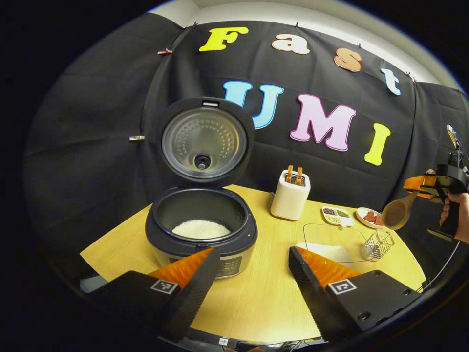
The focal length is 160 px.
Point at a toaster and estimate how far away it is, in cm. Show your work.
Position in the image: (290, 195)
Endpoints: (276, 188), (307, 198)
Span in the image = √((307 − 276)² + (198 − 188)²) = 33 px
Physical span ≈ 12.5 cm
Distance = focal length × physical span ÷ span in the image = 160 × 12.5 ÷ 33 = 60.6 cm
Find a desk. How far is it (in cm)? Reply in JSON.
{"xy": [260, 293], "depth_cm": 27.1}
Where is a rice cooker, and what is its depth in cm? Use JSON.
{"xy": [201, 234], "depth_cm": 36.4}
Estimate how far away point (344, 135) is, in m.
0.744
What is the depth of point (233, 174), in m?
0.422
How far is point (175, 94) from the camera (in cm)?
72.1
